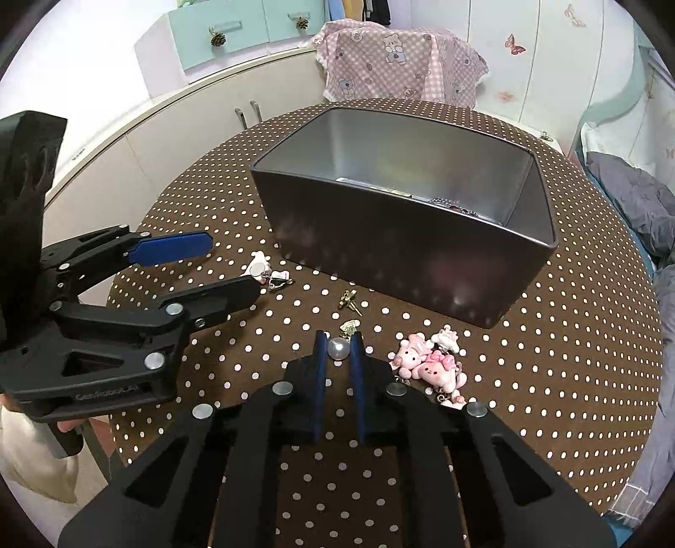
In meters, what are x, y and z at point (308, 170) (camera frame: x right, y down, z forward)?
(-0.019, -0.069, 0.161)

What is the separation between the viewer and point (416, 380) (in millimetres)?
112

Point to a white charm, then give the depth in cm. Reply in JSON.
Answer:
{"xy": [257, 267], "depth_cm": 15.2}

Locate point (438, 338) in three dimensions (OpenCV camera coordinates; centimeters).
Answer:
(4.9, 3.0, 11.7)

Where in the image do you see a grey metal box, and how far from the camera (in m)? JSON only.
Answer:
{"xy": [405, 257], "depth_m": 0.112}

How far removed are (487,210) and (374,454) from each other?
0.172 m

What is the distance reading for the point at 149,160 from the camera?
1.618 ft

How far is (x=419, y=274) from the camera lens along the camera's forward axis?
0.384ft

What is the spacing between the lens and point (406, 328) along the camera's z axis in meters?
0.130

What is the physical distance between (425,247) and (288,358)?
0.275ft

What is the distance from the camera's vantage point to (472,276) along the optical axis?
10.1 cm

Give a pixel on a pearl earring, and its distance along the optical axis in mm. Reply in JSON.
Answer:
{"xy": [340, 348], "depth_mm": 123}

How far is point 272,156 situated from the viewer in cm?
12.5

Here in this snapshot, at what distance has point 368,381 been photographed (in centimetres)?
8.3

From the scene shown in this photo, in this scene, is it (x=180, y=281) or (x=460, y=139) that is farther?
(x=180, y=281)

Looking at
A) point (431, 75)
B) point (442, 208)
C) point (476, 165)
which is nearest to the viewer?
point (442, 208)

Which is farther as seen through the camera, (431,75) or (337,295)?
(431,75)

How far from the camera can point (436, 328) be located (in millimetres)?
128

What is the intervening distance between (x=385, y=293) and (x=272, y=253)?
78mm

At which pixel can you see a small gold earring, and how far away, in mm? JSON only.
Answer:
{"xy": [349, 300], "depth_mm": 139}

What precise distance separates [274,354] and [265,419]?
2.63 inches
